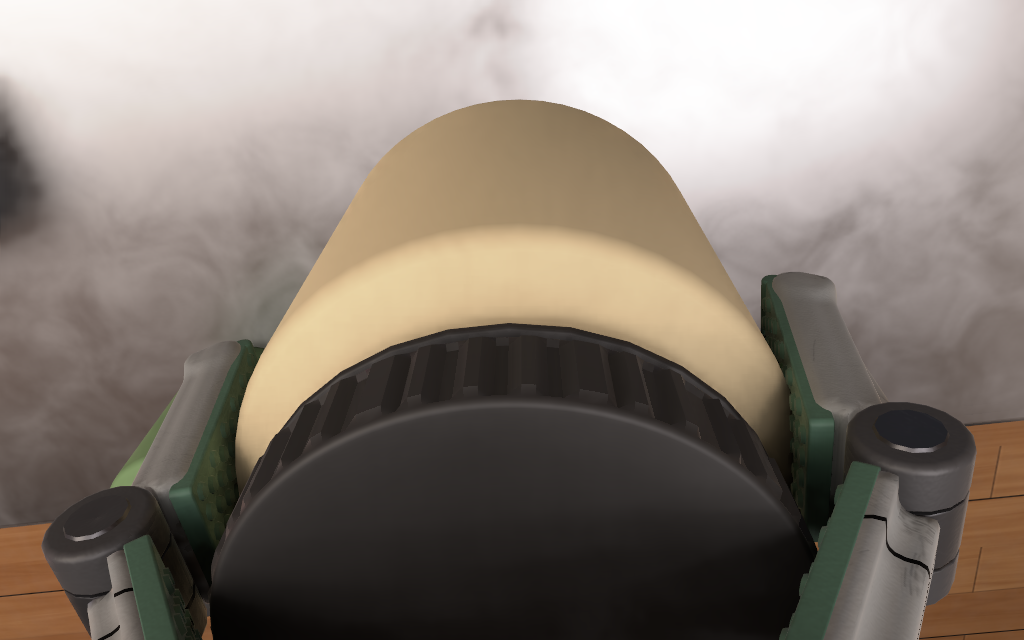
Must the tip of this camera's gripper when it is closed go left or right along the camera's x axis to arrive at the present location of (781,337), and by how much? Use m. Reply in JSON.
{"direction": "right", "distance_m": 0.048}

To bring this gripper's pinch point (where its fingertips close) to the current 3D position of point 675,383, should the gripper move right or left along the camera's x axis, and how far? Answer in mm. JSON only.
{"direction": "right", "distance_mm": 22}

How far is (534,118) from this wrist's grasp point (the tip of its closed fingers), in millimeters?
59

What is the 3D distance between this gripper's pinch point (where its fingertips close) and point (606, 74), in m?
0.337

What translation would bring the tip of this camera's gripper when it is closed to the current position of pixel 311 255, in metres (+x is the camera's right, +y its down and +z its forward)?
(-0.131, -0.053, 0.348)

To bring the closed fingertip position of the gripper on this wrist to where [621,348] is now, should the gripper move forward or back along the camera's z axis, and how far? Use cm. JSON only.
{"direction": "back", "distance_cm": 5.5}

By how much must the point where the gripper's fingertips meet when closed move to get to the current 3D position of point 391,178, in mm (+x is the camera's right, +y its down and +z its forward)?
(-24, -40, 1)

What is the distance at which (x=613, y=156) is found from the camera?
0.530 feet

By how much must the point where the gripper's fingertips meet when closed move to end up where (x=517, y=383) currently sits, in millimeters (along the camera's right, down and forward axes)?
(2, -3, -69)

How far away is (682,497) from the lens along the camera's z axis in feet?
0.306

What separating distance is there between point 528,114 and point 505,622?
0.379 feet

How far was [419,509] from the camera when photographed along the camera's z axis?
0.310 ft

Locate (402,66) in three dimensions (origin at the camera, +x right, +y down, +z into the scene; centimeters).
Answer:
(-6.4, -14.9, 45.0)

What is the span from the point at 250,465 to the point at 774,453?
85mm

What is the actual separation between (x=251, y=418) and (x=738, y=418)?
0.076 meters

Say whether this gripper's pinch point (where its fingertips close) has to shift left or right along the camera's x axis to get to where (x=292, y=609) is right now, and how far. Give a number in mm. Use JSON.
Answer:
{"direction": "left", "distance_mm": 28}

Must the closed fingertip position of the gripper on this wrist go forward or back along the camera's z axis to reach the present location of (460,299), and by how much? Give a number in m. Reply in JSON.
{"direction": "back", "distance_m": 0.049}

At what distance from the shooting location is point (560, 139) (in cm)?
16.1

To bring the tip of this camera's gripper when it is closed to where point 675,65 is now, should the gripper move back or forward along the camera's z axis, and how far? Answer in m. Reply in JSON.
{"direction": "forward", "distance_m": 0.291}

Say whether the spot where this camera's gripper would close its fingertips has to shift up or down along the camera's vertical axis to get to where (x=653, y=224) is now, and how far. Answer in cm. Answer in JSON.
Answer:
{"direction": "up", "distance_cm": 2.7}
